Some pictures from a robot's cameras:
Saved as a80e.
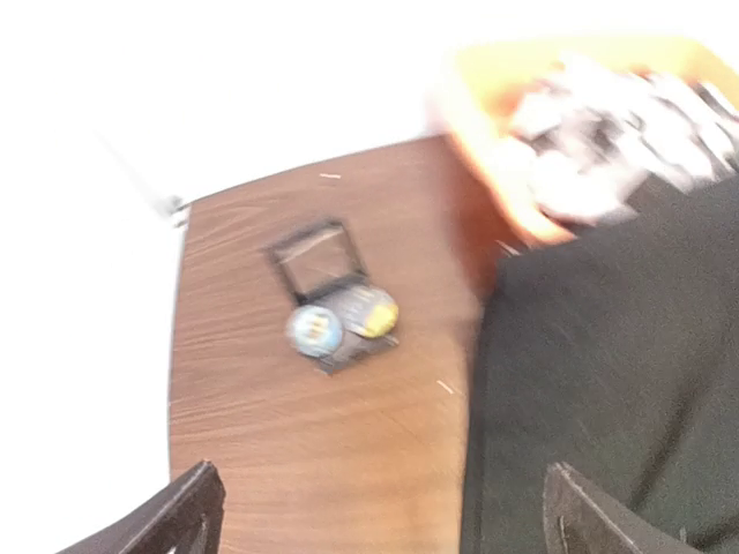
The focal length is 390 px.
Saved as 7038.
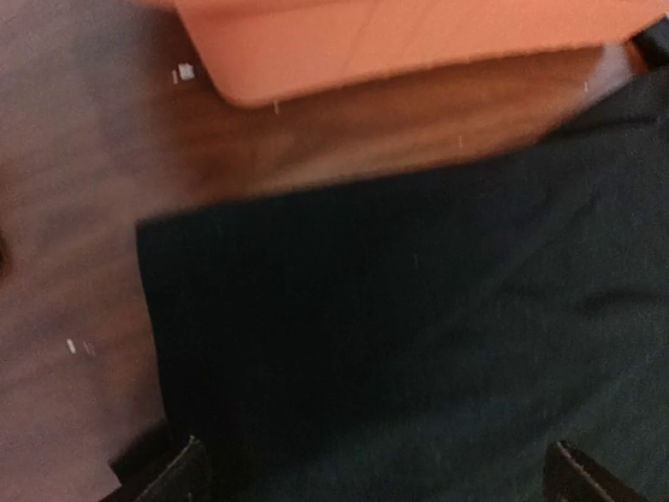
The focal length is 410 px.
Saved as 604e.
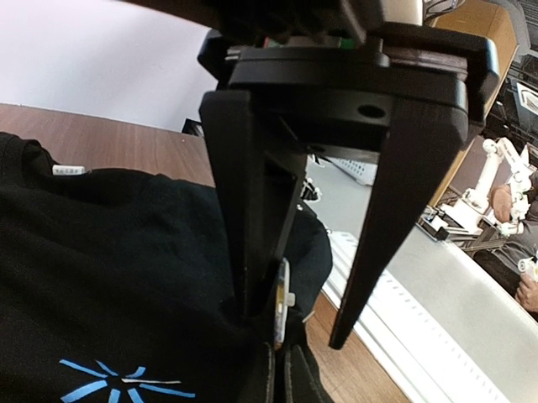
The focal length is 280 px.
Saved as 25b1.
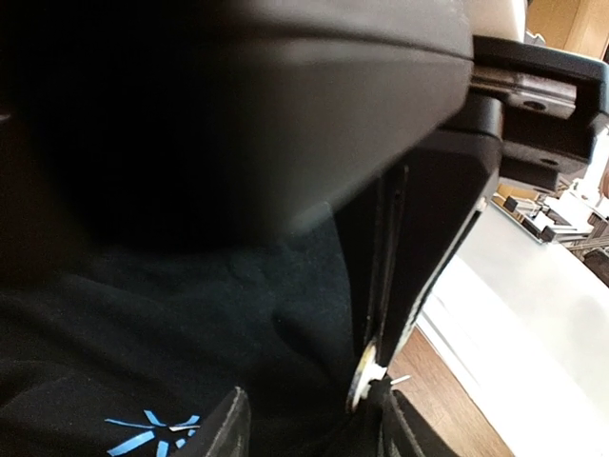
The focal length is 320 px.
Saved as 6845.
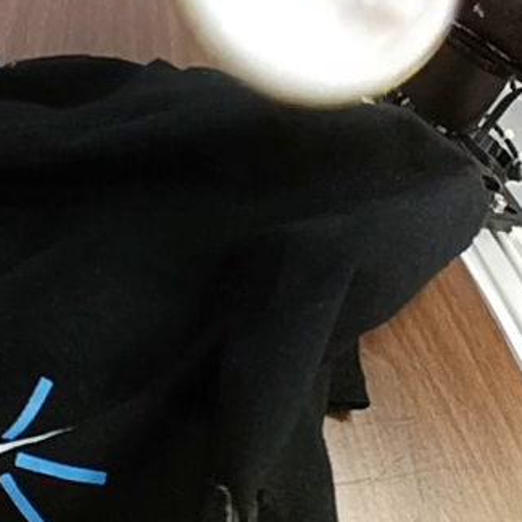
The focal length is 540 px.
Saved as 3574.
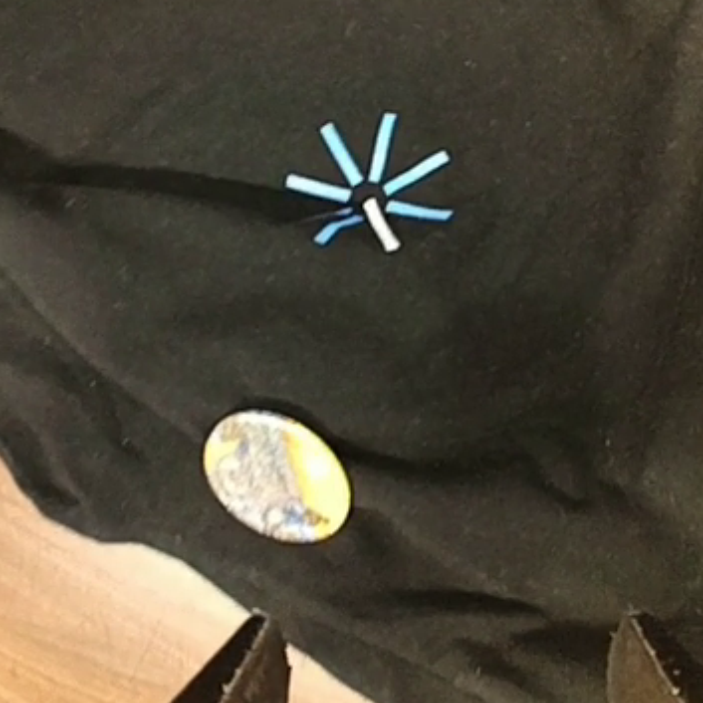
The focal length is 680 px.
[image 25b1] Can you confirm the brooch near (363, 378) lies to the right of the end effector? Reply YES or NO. YES
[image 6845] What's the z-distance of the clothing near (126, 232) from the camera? 16.6 cm
